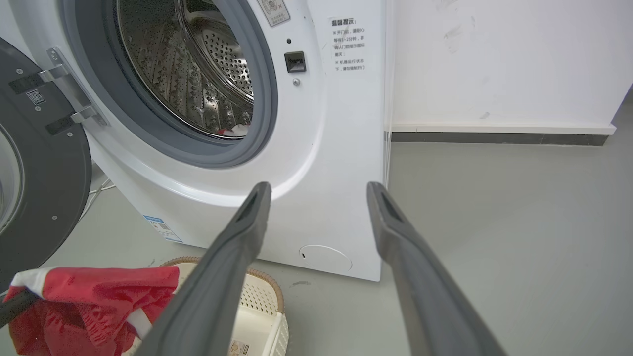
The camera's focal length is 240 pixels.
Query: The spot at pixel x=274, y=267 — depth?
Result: 61.7 centimeters.
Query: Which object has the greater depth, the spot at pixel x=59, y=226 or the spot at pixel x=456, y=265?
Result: The spot at pixel x=456, y=265.
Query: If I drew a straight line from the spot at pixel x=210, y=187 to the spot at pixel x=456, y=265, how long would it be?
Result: 56.5 centimeters.
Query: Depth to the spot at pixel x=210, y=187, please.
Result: 48.8 centimeters.
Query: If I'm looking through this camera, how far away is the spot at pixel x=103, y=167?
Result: 52.5 centimeters.
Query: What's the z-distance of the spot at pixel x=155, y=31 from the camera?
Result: 55.9 centimeters.
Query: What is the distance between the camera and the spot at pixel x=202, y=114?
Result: 63.3 centimeters.
